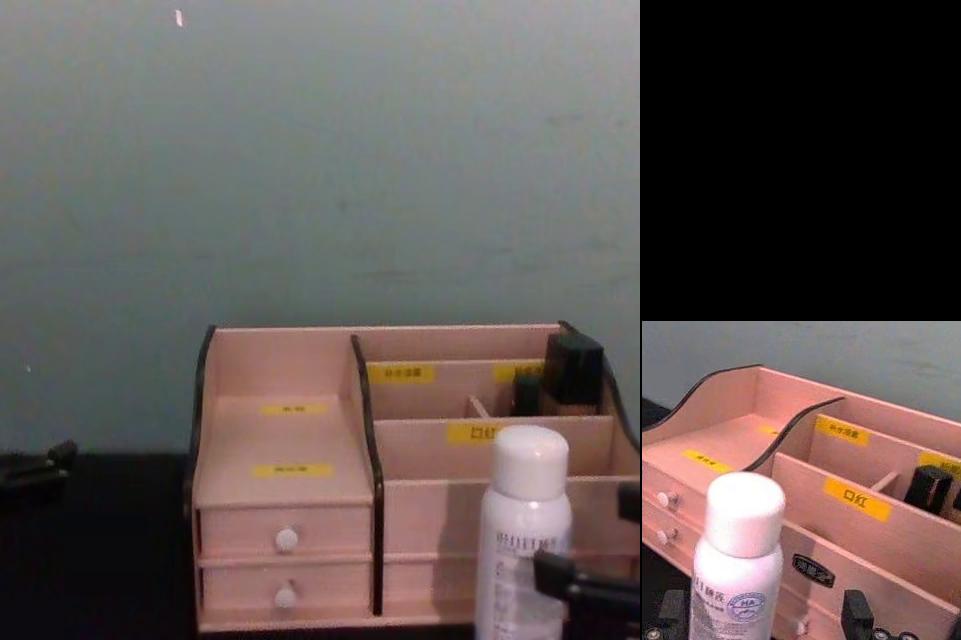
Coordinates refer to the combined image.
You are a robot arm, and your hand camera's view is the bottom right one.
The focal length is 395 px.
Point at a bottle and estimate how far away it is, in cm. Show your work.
Location: (733, 579)
Edges: (692, 581), (778, 588)
Size in pixels = sqrt((778 - 692)**2 + (588 - 581)**2) = 86 px
Physical size ~ 4.1 cm
Distance = focal length * physical size / size in pixels = 395 * 4.1 / 86 = 18.8 cm
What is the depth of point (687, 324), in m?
0.610
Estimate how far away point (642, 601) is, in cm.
30.1
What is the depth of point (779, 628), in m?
0.281
